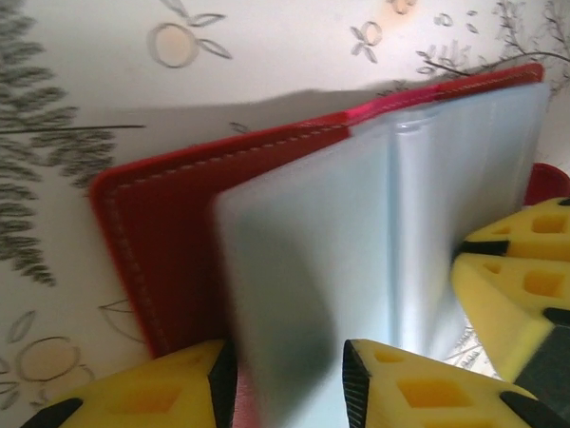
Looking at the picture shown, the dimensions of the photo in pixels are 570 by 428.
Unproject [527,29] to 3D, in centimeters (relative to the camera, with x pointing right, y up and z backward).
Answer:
(8.8, 6.7, -13.4)

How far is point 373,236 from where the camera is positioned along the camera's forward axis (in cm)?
10.4

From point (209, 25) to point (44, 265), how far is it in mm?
56

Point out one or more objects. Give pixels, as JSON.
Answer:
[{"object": "lifted clear sleeve", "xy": [356, 248]}]

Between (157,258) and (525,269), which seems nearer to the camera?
(157,258)

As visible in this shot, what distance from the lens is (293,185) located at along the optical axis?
0.081 m

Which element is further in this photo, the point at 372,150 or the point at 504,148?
the point at 504,148

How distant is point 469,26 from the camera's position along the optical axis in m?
0.116

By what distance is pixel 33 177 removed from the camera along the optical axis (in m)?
0.063

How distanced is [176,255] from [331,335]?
0.052 meters

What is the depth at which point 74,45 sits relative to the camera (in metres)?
0.062

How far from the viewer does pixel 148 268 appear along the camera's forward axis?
0.249ft

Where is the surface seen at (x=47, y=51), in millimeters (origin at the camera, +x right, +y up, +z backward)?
(-39, 26, -60)

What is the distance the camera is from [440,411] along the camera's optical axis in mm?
58

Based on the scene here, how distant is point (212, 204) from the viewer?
0.077 m

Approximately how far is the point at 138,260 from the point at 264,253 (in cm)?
2.6

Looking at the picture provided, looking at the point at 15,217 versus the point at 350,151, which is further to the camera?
the point at 350,151
